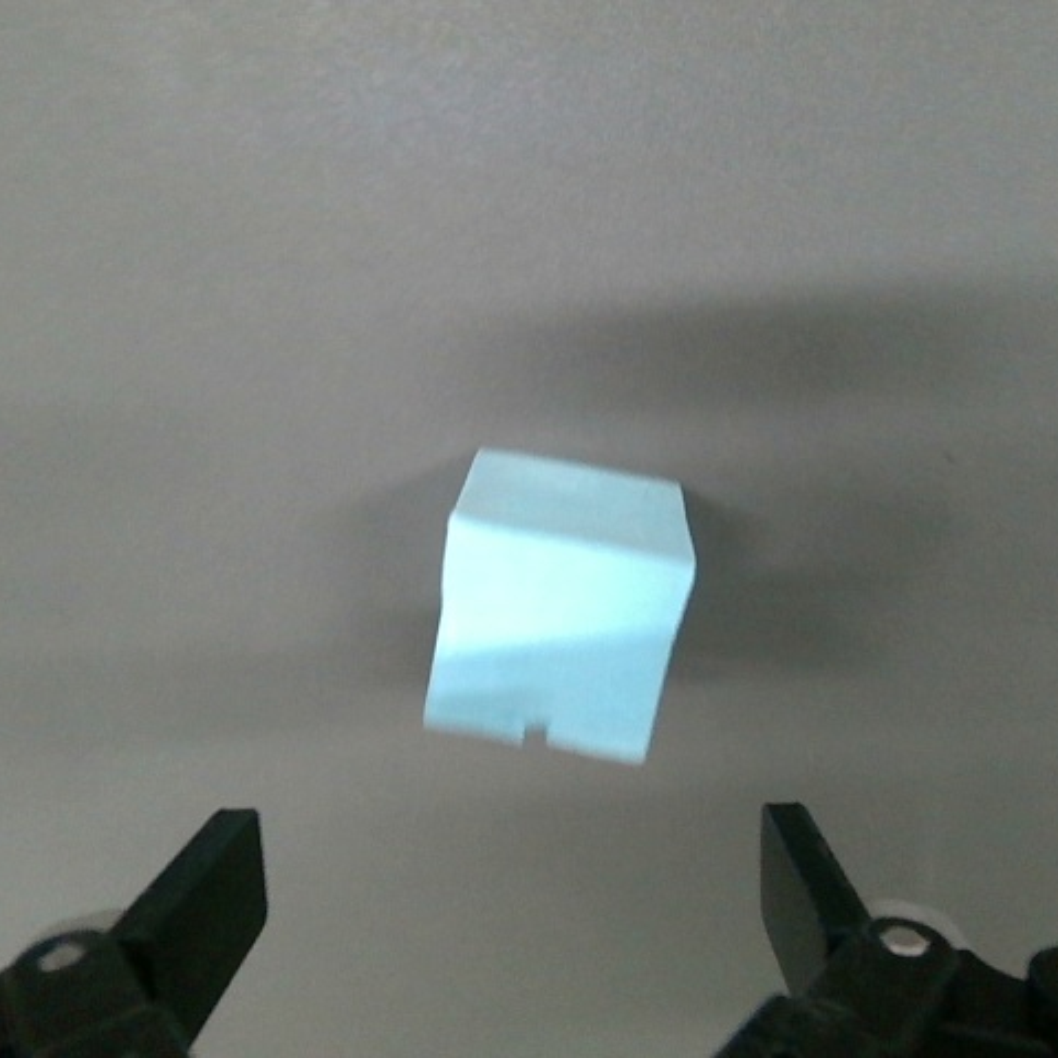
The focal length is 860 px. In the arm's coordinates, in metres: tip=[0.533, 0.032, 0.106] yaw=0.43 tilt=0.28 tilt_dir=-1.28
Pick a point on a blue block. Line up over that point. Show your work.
Blue block: pixel (563, 607)
Where the gripper would land: (536, 706)
Error right in the picture ~ 0.008 m
Error up in the picture ~ 0.027 m
Picture right, in the arm's axes = (cos(yaw), sin(yaw)) = (cos(0.43), sin(0.43)) = (0.909, 0.417)
Picture up, in the arm's axes = (-sin(yaw), cos(yaw)) = (-0.417, 0.909)
Move = error right * picture right + error up * picture up = 0.008 * (0.909, 0.417) + 0.027 * (-0.417, 0.909) = (-0.004, 0.028) m
New position = tip + move = (0.533, 0.032) + (-0.004, 0.028) = (0.529, 0.060) m
Distance to move = sqrt((-0.004)**2 + 0.028**2) = 0.028 m
Lined up before the move (within 0.02 m)? 0.028 >= 0.02, so no
